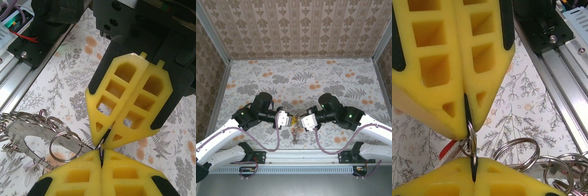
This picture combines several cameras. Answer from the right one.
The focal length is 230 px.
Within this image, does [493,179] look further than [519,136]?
No

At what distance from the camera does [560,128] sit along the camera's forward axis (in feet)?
1.075

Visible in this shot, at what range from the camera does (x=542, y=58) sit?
40.0 centimetres

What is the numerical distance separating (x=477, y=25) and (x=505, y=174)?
0.054m

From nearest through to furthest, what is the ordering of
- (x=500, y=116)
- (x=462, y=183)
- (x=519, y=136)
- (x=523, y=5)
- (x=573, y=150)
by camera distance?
1. (x=462, y=183)
2. (x=573, y=150)
3. (x=519, y=136)
4. (x=500, y=116)
5. (x=523, y=5)

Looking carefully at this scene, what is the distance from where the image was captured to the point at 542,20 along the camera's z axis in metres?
0.412

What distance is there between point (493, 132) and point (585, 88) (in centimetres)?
15.1

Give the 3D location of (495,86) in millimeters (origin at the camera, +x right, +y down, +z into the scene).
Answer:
(2, -4, 88)

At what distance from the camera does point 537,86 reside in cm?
37.1

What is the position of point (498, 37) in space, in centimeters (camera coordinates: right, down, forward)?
(0.3, -2.3, 8.6)

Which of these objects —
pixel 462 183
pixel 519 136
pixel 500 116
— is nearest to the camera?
pixel 462 183

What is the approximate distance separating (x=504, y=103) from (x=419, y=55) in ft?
1.006

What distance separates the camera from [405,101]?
76mm

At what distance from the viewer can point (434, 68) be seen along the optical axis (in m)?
0.081

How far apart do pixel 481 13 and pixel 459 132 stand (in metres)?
0.043

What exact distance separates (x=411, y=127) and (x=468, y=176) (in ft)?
1.150

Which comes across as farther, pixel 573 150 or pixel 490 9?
pixel 573 150

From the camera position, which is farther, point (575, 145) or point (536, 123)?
point (536, 123)

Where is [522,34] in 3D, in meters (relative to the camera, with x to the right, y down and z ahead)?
(0.062, -0.120, 0.433)

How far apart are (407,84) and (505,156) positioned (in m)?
0.278

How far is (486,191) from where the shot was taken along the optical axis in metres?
0.067

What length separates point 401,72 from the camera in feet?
0.218

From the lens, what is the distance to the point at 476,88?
8.3 centimetres
